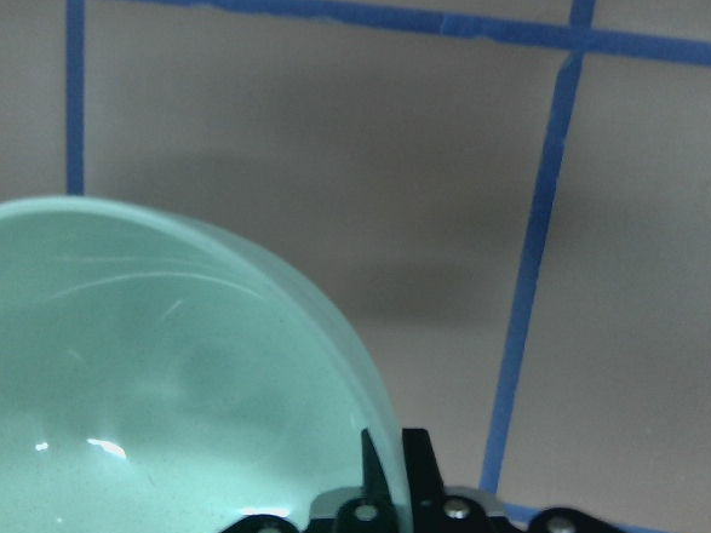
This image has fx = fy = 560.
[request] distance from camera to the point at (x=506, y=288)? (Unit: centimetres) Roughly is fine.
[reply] 27 cm.
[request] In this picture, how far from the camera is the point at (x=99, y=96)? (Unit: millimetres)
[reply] 274 mm.
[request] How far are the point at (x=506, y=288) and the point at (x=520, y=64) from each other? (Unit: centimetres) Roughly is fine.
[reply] 10 cm.
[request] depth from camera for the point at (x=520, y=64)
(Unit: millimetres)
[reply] 249 mm.
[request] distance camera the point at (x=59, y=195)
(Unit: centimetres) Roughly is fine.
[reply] 29 cm.
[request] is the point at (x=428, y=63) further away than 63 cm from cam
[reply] Nope.
